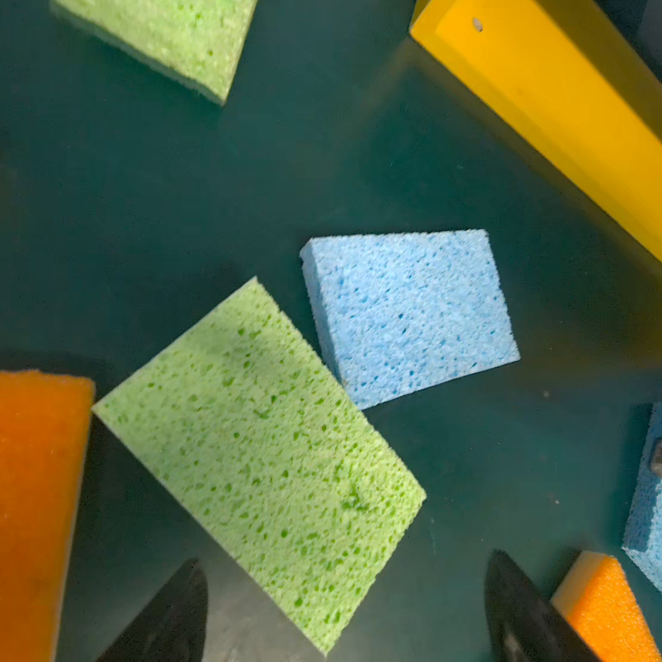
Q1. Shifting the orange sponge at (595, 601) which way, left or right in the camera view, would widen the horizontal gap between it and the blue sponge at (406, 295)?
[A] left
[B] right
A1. B

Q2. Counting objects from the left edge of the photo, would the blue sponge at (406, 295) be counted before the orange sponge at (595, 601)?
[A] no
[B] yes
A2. B

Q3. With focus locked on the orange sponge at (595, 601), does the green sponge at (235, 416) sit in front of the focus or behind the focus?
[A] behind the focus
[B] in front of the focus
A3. B

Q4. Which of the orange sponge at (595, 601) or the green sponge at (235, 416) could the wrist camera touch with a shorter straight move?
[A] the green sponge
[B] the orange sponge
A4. A

